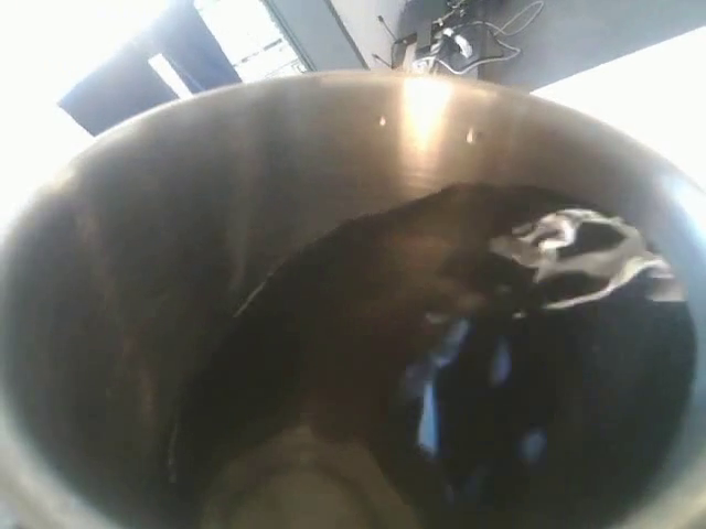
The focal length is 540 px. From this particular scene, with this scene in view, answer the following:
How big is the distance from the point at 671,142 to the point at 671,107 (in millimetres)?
41

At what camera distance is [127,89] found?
1.116 m

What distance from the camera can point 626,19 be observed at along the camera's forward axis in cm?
166.6

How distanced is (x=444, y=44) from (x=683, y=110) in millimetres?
1688

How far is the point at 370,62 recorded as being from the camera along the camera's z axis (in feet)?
6.682

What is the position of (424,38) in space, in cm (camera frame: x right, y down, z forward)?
(28.1, -78.6, 212.2)

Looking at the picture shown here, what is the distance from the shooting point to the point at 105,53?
1.102 metres

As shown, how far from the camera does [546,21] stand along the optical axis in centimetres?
192.6

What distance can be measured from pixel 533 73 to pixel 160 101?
1.163 m

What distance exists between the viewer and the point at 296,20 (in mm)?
1858

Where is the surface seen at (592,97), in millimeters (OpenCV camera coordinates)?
(208, -123, 472)

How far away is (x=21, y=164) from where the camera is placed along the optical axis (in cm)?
48.6

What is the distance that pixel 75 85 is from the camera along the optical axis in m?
1.010

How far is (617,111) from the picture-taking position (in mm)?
444

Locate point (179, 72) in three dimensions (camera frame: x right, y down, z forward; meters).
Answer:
(-0.405, -0.395, 1.284)

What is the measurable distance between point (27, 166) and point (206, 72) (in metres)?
0.948

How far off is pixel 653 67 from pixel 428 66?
1.557 meters
